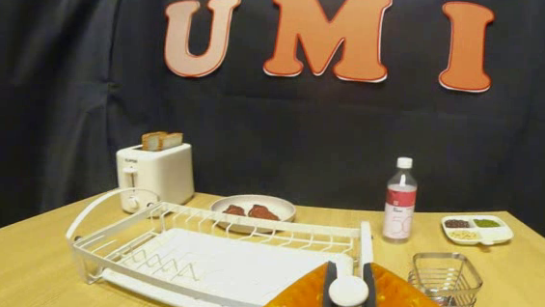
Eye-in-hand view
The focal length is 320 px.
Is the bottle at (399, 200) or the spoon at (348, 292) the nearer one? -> The spoon
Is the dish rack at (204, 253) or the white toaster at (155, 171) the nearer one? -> The dish rack
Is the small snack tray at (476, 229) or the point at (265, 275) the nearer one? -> The point at (265, 275)
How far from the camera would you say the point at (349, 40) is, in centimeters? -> 80.2 centimeters
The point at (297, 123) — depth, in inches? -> 34.9 inches
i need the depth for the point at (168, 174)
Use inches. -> 28.4 inches
